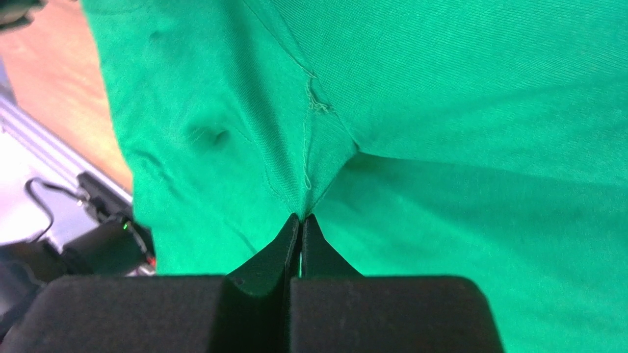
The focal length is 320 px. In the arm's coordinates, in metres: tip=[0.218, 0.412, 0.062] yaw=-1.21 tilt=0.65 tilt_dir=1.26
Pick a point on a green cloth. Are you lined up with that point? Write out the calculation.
Green cloth: pixel (417, 119)
Going straight down, the gripper lands at: (341, 187)
Error right in the picture: about 0.037 m
Error up in the picture: about 0.045 m
Picture right, in the arm's axes = (cos(yaw), sin(yaw)) = (cos(-1.21), sin(-1.21)) = (0.353, -0.936)
Picture up, in the arm's axes = (-sin(yaw), cos(yaw)) = (0.936, 0.353)
Move = error right * picture right + error up * picture up = 0.037 * (0.353, -0.936) + 0.045 * (0.936, 0.353) = (0.055, -0.019) m
Goal = tip + move = (0.218, 0.412) + (0.055, -0.019) = (0.273, 0.393) m
Length of the move = sqrt(0.055^2 + (-0.019)^2) = 0.058 m
Lined up (within 0.02 m)? 0.058 >= 0.02, so no
